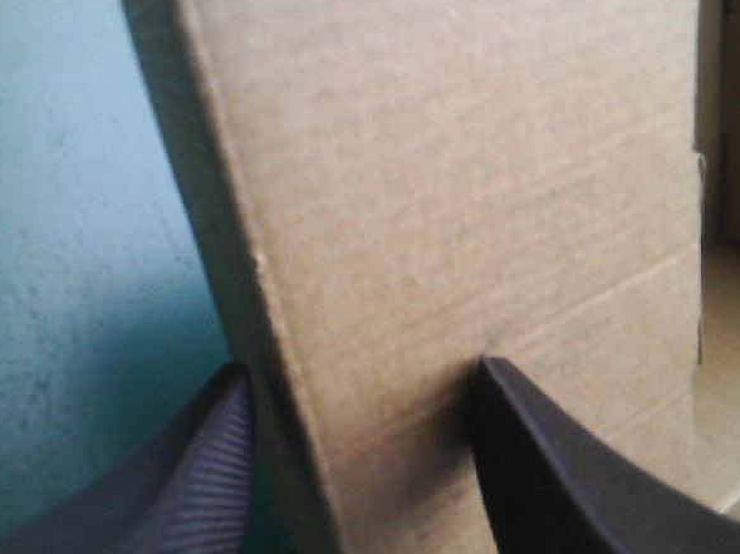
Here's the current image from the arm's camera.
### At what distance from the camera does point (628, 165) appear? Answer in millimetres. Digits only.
128

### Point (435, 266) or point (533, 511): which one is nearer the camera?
point (533, 511)

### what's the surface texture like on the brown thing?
It has faint parallel ridges and a few crease lines running across it, like corrugated cardboard.

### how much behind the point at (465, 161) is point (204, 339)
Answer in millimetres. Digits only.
270

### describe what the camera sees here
A close-up of a brown cardboard piece with two dark gripper fingers at the bottom, and a blue-green surface on the left.

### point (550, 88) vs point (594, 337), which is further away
point (594, 337)

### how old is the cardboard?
Can't tell from a photo.

